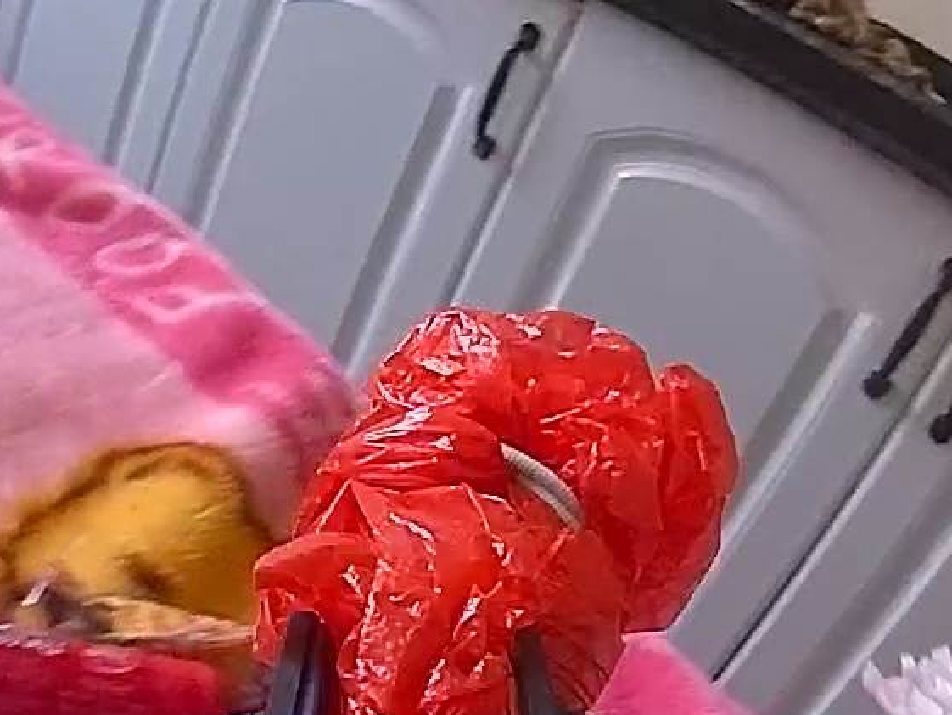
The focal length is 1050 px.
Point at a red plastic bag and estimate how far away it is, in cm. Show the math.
Location: (418, 551)
Opposite edges: (305, 500), (603, 686)
Apparent size = √((603 - 305)² + (686 - 500)²) = 351 px
Actual size ≈ 4.6 cm
Distance from the camera = focal length × actual size / apparent size = 1050 × 4.6 / 351 = 13.8 cm
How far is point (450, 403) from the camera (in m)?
0.15
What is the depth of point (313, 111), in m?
1.00
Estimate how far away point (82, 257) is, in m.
0.43
